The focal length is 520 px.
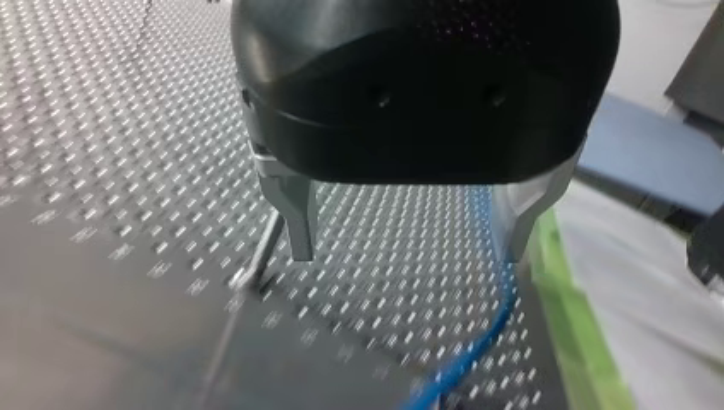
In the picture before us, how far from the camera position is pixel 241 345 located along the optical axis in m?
0.235

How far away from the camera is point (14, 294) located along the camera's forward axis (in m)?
0.207

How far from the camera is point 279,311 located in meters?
0.265

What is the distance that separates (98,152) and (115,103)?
0.273 feet

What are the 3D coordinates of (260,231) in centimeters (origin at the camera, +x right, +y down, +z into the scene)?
(-6.6, 0.6, 32.0)

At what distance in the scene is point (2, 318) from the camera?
0.196 metres

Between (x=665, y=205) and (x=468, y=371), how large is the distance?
2.499ft

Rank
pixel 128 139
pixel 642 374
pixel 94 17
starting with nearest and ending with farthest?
pixel 128 139, pixel 642 374, pixel 94 17

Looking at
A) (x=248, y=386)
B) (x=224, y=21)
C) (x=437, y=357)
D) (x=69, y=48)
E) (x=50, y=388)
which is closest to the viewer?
(x=50, y=388)

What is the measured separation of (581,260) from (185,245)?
0.401m

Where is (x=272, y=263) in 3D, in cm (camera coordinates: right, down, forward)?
(-5.5, 2.5, 29.7)

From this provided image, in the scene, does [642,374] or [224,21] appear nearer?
[642,374]

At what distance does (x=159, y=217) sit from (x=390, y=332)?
0.471ft

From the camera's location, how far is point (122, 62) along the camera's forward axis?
0.454 m

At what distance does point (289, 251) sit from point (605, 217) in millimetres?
555

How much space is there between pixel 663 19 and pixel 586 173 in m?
0.743

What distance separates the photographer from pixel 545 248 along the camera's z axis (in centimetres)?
50.5

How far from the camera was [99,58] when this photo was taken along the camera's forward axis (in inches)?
17.32

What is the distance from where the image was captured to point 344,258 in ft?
1.096

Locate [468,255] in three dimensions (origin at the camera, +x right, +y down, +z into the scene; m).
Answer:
(0.081, 0.027, 0.417)

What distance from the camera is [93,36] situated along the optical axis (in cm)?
47.5

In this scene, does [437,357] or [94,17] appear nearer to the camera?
[437,357]

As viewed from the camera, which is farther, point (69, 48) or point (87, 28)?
point (87, 28)
